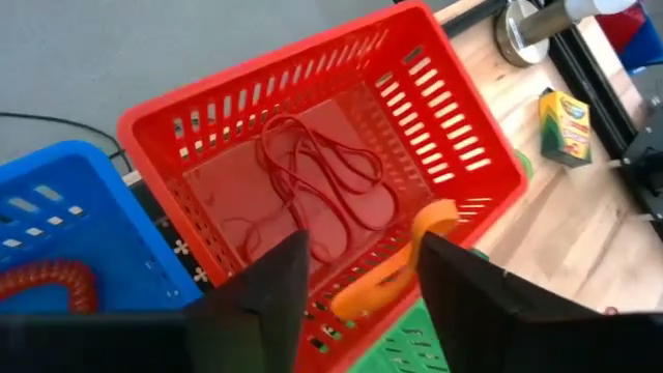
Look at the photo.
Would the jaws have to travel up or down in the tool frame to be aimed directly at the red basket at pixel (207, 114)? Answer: up
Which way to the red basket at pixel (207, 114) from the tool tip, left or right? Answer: left
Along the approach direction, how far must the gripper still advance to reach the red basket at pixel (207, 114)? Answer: 0.035 meters
